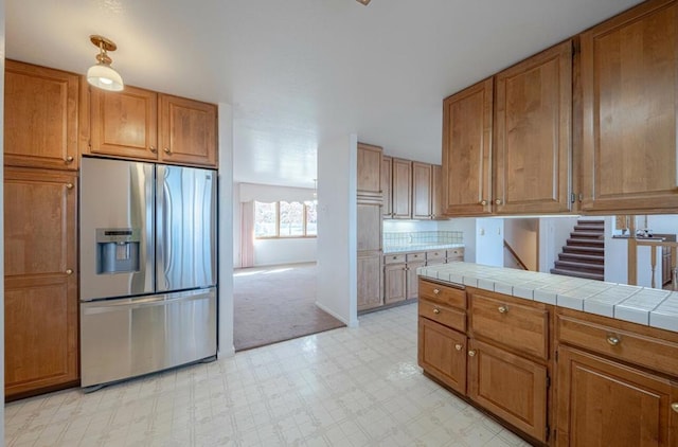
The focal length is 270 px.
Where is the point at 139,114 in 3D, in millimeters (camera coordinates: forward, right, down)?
(2191, -1618, -880)

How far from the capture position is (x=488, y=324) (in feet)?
5.70

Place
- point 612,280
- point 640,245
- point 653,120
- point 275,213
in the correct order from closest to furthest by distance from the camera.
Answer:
point 653,120 → point 640,245 → point 612,280 → point 275,213

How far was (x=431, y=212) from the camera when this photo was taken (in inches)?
191

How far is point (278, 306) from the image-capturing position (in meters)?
4.07

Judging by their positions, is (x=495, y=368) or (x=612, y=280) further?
(x=612, y=280)

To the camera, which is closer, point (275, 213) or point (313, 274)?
point (313, 274)

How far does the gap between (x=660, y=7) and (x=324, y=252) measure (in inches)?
135

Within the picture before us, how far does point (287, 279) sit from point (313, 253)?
2.54m

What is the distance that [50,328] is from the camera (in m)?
1.95

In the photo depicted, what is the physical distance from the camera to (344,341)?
2912mm

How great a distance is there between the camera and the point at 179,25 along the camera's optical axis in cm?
151

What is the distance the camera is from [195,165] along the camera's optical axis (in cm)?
244

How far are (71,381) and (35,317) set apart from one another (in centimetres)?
56

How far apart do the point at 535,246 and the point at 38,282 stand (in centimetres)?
719

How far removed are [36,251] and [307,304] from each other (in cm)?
298

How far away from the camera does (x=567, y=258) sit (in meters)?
5.45

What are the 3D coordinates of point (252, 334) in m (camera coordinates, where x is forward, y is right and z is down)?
(3.07, -0.98, 1.26)

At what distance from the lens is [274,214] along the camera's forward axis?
7.91 metres

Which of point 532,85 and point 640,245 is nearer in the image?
point 532,85

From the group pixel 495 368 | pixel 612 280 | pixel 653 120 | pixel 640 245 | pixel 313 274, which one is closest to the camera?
pixel 653 120

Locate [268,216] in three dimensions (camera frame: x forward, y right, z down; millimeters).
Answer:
(7812, -2035, -199)

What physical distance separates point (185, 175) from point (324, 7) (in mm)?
1658
